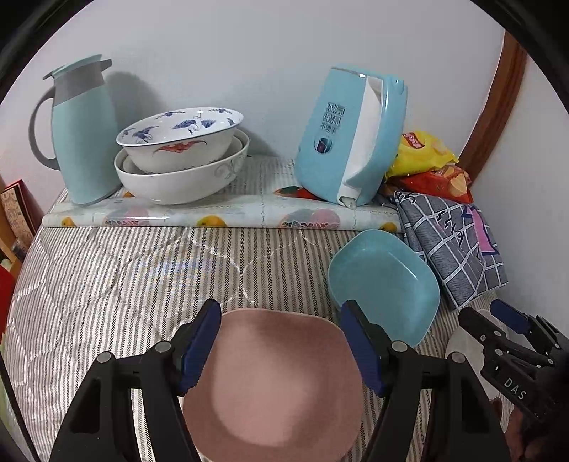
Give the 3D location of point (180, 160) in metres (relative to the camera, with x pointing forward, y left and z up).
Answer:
(0.210, 0.110, 0.095)

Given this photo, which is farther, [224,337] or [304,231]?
[304,231]

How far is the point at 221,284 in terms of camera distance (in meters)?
0.225

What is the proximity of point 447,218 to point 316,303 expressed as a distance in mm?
257

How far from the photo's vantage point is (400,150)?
32.9 cm

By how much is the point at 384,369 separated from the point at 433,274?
0.238 meters

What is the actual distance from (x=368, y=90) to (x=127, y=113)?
0.395m

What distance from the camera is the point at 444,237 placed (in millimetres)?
245

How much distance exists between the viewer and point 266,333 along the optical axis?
0.606ft

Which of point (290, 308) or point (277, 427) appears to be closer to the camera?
point (277, 427)

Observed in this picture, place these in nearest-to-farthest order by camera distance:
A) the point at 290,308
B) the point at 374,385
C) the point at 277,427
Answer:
1. the point at 374,385
2. the point at 277,427
3. the point at 290,308

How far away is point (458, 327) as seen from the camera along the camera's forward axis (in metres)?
0.188

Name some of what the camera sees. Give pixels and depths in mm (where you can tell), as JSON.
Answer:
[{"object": "larger white bowl", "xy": [181, 178], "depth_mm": 205}, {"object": "pink plate", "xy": [281, 384], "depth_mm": 165}, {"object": "blue-and-red patterned bowl", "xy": [181, 139]}, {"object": "pale teal thermos jug", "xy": [84, 132]}, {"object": "fruit-print mat", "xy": [213, 213], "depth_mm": 251}]

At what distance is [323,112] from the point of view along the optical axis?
24.7cm

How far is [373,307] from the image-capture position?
227 mm

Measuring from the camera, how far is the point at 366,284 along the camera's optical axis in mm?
242

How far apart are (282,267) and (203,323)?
167mm

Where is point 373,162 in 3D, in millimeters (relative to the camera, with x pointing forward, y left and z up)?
(205, -99, 90)
